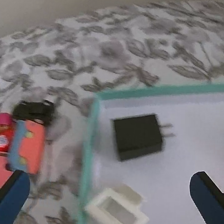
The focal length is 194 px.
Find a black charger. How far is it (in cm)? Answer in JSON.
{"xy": [137, 136], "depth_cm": 19.8}
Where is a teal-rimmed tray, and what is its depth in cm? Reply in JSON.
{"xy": [87, 145], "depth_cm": 20.6}
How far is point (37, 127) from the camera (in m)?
0.250
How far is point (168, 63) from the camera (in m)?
0.289
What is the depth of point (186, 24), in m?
0.340
